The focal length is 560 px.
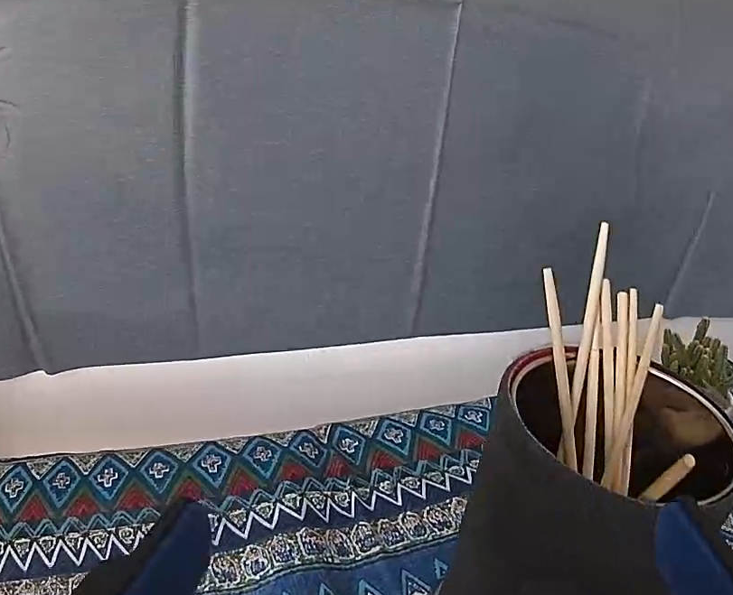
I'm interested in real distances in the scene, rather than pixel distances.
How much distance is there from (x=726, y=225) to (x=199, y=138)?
23.78 inches

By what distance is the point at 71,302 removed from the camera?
41.1 cm

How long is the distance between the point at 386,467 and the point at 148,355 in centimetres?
22.6

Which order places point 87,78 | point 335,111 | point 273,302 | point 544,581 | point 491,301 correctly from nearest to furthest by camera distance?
point 544,581, point 87,78, point 335,111, point 273,302, point 491,301

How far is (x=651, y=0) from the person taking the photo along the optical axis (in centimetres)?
42.8

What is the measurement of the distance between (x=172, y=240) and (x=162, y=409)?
0.527 feet

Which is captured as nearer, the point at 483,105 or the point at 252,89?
the point at 252,89

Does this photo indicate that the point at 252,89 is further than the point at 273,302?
No

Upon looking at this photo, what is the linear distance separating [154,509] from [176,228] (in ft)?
0.681

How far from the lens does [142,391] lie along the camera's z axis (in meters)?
0.465

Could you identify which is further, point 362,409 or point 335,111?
point 362,409

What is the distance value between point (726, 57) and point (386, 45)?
389mm

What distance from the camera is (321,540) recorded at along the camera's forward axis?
0.313 m

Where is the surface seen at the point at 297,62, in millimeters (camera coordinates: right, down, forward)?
(-53, -172, 383)

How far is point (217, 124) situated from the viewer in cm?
38.7

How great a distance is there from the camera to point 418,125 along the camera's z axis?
0.431 m

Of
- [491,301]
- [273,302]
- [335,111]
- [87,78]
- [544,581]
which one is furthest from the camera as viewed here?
[491,301]

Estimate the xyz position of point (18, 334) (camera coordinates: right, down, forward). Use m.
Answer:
(-0.296, 0.024, 0.406)

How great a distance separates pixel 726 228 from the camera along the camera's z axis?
594 millimetres

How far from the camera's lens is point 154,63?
352 millimetres

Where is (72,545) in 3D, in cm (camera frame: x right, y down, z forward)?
(-18.6, 14.6, 28.5)

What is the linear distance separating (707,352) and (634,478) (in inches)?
7.28

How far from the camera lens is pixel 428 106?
0.427 meters
